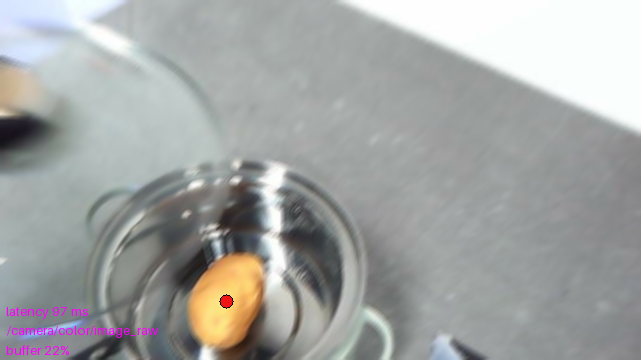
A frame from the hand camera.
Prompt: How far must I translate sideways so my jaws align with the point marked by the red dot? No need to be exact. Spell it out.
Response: Two inches left

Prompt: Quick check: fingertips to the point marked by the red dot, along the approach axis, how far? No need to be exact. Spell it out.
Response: Twelve inches

